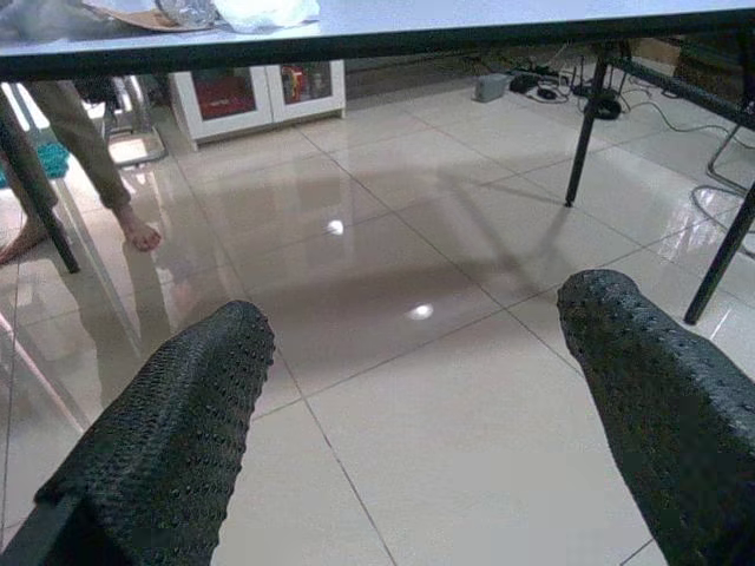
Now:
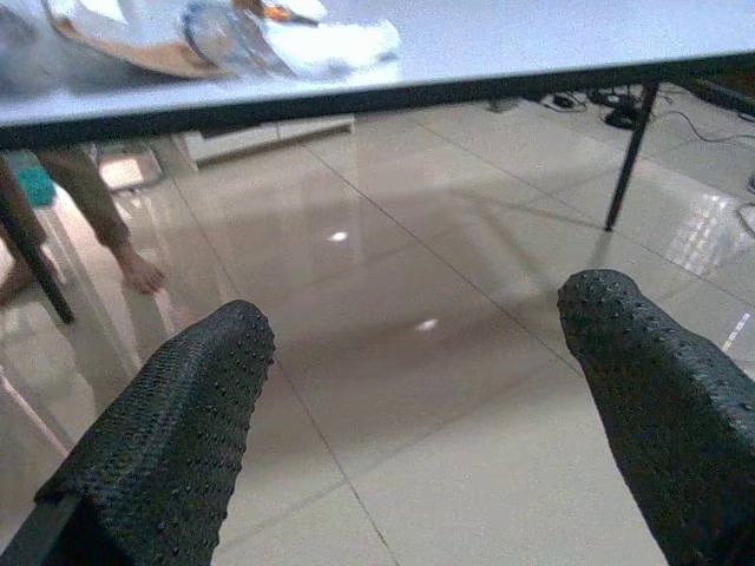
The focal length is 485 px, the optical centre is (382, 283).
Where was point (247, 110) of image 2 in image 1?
[197, 54]
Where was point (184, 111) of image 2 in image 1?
[150, 53]
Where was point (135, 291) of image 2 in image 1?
[133, 249]
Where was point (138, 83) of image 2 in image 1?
[120, 35]
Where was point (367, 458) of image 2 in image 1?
[325, 385]
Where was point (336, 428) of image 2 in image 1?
[301, 362]
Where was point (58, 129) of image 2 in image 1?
[57, 63]
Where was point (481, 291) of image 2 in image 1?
[444, 255]
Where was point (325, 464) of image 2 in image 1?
[288, 389]
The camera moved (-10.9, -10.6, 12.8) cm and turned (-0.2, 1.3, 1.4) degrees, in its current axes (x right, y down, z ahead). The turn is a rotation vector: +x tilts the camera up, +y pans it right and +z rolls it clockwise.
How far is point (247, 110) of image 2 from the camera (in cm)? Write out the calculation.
Same point in image 1: (197, 54)
Lens distortion: small
With the camera's turn undone = (197, 54) rotated by (0.2, -1.3, -1.4) degrees = (178, 55)
Parallax in x = 178 - 247 = -69 px
Pixels from centre = 178 - 382 = -204 px
Depth = (focal length × move right - pixels from centre × move ahead) / parallax = (485 × (-10.9) - (-204) × 12.8) / (-69) = (-5286.5 - (-2611.2)) / (-69) = -2675.3 / (-69) = 38.8 cm
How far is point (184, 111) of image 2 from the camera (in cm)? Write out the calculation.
Same point in image 1: (150, 53)
Lens distortion: small
With the camera's turn undone = (150, 53) rotated by (0.2, -1.3, -1.4) degrees = (130, 54)
Parallax in y = 54 - 111 = -57 px
Pixels from centre = 54 - 283 = -229 px
Depth = (focal length × move down - pixels from centre × move ahead) / parallax = (485 × (-10.6) - (-229) × 12.8) / (-57) = (-5141 - (-2931.2)) / (-57) = -2209.8 / (-57) = 38.8 cm
